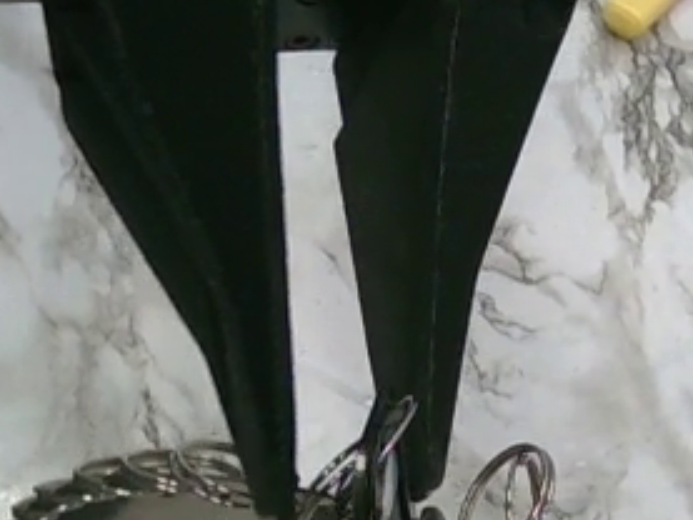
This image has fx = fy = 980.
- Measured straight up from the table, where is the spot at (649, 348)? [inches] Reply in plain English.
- Measured up from the table, the spot at (649, 348) is at 0.0 inches.
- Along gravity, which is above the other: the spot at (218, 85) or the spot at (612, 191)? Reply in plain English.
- The one that's higher is the spot at (218, 85).
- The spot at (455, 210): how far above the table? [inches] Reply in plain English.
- Measured up from the table, the spot at (455, 210) is at 8.7 inches.
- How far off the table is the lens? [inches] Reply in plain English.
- The camera is 12.7 inches above the table.
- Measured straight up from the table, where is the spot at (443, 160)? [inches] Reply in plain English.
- Measured up from the table, the spot at (443, 160) is at 9.0 inches.
